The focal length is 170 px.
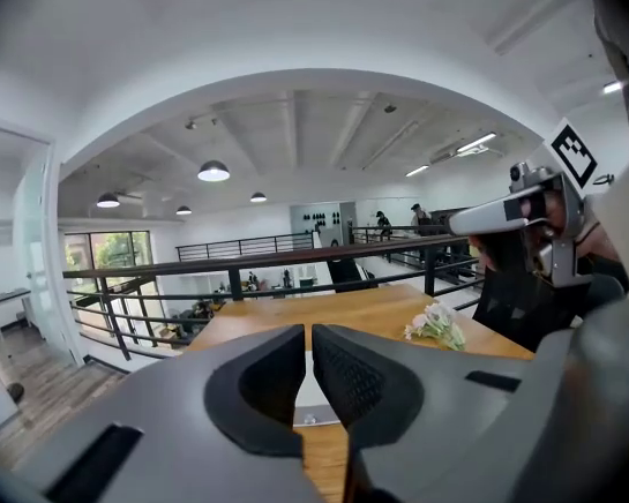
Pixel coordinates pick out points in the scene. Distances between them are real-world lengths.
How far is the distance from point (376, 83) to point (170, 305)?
29.457 feet

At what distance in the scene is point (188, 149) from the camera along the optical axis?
11.321 ft

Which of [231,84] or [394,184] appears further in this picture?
[394,184]

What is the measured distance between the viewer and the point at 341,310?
2.403 ft

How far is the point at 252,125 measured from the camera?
331.9cm

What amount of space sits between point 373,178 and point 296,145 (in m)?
3.381

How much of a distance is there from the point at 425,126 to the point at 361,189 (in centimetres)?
323.5

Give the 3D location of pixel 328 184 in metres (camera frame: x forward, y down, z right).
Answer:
(6.230, -2.544, 0.530)

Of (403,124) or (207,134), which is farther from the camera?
(403,124)

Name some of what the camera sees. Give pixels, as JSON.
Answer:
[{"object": "box", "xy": [308, 405]}]

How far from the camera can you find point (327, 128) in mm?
3949

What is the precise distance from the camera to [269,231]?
641.7 cm

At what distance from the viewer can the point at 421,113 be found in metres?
2.930

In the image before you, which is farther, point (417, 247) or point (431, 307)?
point (417, 247)

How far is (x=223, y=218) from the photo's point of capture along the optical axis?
20.328 feet

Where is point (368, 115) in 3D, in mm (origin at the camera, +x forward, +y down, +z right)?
(3291, -3148, 1293)

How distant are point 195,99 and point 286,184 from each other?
17.969ft

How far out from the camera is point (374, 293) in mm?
886
